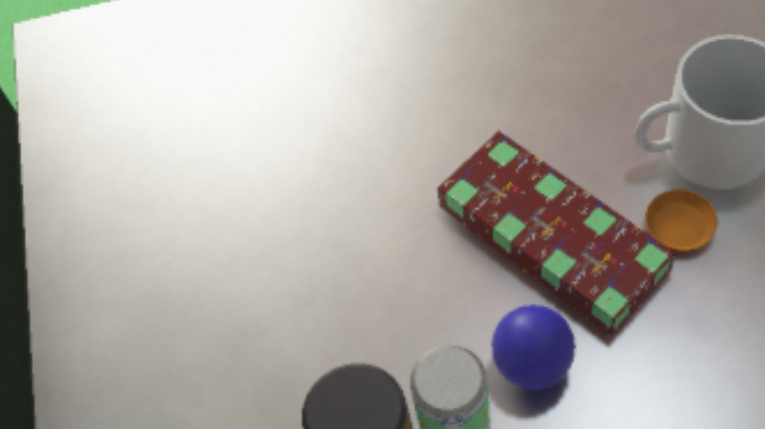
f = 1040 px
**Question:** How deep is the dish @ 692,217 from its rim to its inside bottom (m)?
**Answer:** 0.010

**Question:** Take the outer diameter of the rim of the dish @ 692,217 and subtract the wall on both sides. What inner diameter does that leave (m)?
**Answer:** 0.060

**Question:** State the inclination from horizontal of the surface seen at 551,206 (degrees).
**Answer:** 0

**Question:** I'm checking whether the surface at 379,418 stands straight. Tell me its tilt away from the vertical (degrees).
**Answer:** 90

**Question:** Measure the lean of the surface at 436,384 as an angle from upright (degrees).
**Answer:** 90

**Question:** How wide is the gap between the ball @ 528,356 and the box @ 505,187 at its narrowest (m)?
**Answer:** 0.028

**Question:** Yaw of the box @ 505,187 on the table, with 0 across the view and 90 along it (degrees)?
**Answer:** 45

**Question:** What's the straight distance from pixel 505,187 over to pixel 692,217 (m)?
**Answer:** 0.167

